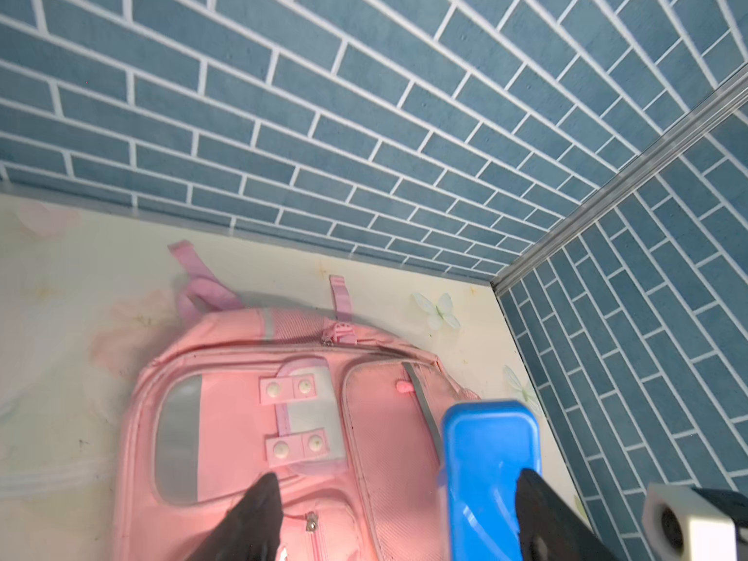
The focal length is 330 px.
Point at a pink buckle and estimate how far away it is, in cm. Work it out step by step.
Position in the image: (303, 446)
Edge pixels: (266, 454), (326, 442)
Span in the image = sqrt((326 - 266)^2 + (454 - 442)^2) = 61 px
True span: about 5.7 cm
Distance from the camera = focal length * true span / span in the image = 330 * 5.7 / 61 = 30.8 cm
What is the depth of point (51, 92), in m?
0.31
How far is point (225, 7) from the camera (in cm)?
28.9
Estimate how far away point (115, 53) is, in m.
0.30
